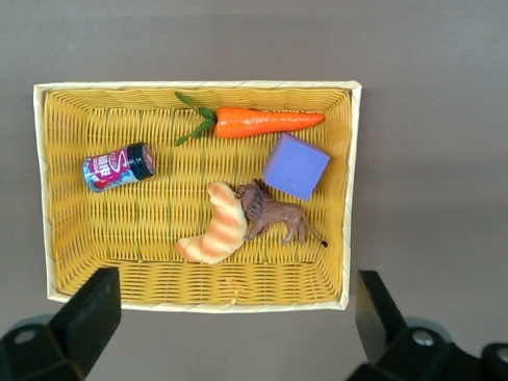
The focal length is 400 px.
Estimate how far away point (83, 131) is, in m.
0.539
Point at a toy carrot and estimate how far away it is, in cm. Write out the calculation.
Pixel: (230, 121)
Opposite edges: (205, 118), (324, 115)
Size in the image = sqrt((324 - 205)**2 + (118 - 115)**2) = 119 px
Physical size ~ 15.6 cm
Depth = focal length * physical size / size in the image = 400 * 15.6 / 119 = 52.4 cm
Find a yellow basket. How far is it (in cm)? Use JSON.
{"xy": [126, 227], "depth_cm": 56.3}
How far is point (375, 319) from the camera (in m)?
0.120
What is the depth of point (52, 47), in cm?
53.5
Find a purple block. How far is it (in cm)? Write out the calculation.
Pixel: (295, 167)
Opposite edges: (283, 191), (307, 142)
Size in the image = sqrt((307 - 283)**2 + (191 - 142)**2) = 55 px
Physical size ~ 6.6 cm
Depth = focal length * physical size / size in the image = 400 * 6.6 / 55 = 48.0 cm
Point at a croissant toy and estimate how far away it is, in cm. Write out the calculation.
Pixel: (209, 248)
Opposite edges: (199, 261), (235, 197)
Size in the image = sqrt((235 - 199)**2 + (261 - 197)**2) = 73 px
Physical size ~ 10.1 cm
Depth = focal length * physical size / size in the image = 400 * 10.1 / 73 = 55.3 cm
